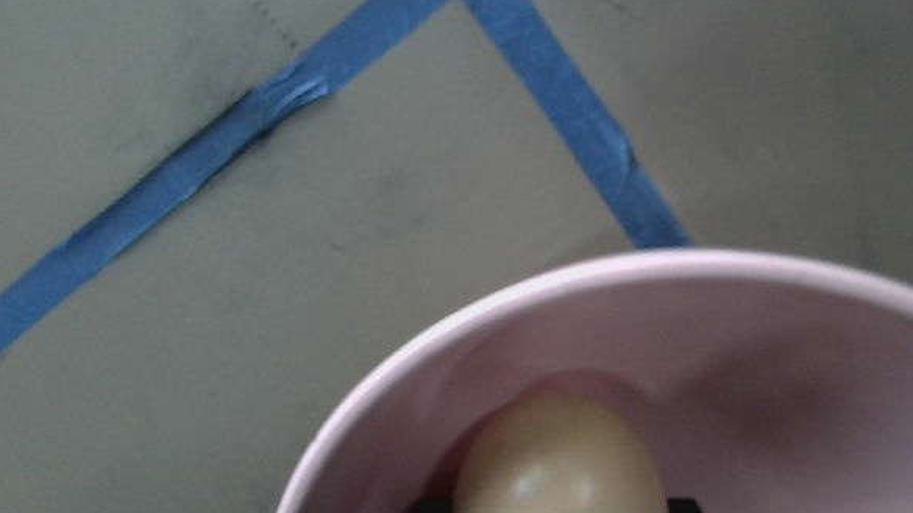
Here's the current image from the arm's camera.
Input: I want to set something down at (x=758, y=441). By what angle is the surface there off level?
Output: ~13°
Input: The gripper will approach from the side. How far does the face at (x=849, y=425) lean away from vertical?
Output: ~44°
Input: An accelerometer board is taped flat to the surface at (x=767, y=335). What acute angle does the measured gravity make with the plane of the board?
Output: ~36°
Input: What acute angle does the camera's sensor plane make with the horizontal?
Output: ~17°
